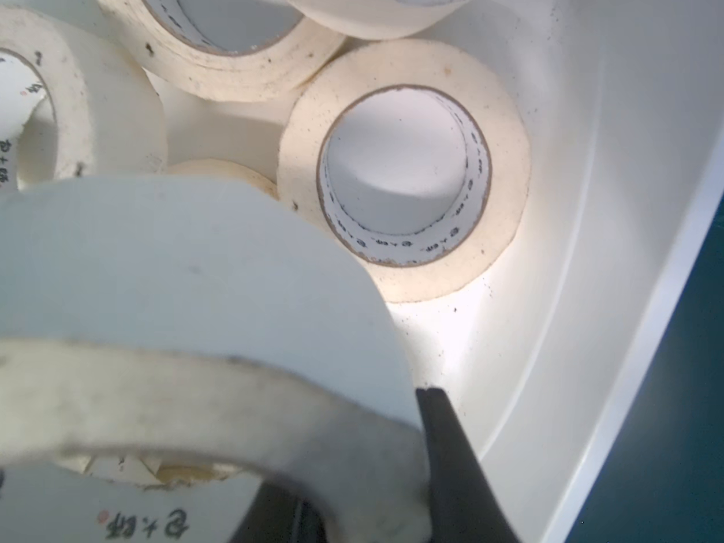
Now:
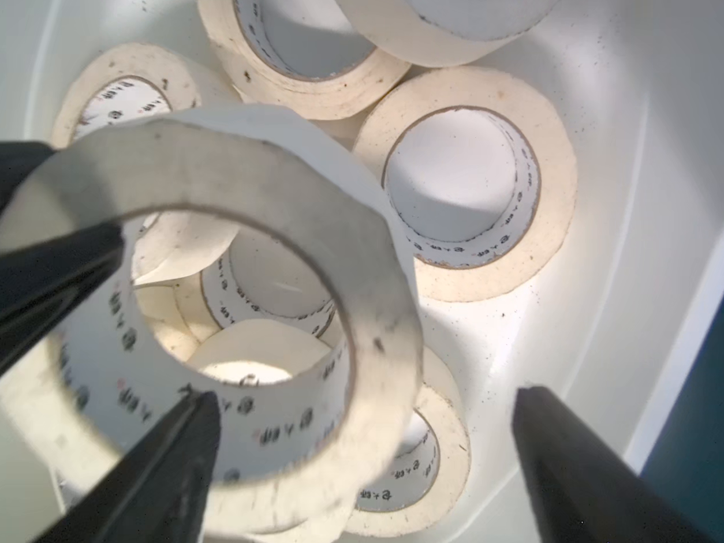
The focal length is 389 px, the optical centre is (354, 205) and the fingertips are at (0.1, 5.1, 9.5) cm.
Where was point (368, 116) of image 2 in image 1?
[297, 97]
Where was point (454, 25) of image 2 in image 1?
out of view
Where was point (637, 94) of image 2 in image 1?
[591, 76]
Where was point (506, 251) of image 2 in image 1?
[455, 245]
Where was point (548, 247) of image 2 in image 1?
[499, 240]
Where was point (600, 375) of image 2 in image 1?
[554, 372]
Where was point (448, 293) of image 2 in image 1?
[394, 293]
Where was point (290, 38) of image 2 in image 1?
[206, 5]
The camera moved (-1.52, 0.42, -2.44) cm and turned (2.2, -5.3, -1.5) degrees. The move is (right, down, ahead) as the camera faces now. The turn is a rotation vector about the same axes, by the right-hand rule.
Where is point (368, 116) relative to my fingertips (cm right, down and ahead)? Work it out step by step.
Match in image 1: (297, 97)
Lens distortion: small
Corrected for the turn = (297, 97) rotated by (-2.2, 5.3, 1.5) degrees = (336, 113)
Disparity in x = 336 - 368 = -32 px
Pixels from centre = 336 - 354 = -18 px
Depth = (focal length * move right - pixels from centre * move ahead) / disparity = (389 * (-1.52) - (-18) * (-2.44)) / (-32) = (-591.28 - 43.92) / (-32) = -635.2 / (-32) = 19.9 cm
Right of the camera: about 0.7 cm
Down from the camera: about -4.2 cm
From the fingertips = (right, down, depth) - fingertips = (0.7, -4.2, 19.9) - (0.1, 5.1, 9.5) = (0.6, -9.3, 10.4) cm
Between the fingers? no
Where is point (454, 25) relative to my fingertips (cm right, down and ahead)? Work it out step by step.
Match in image 1: out of view, so can't triangulate
Depth by eye: about 15.6 cm
Right of the camera: about 4.0 cm
Down from the camera: about -6.7 cm
From the fingertips = (right, down, depth) - fingertips = (4.0, -6.7, 15.6) - (0.1, 5.1, 9.5) = (3.9, -11.8, 6.1) cm
Between the fingers? no
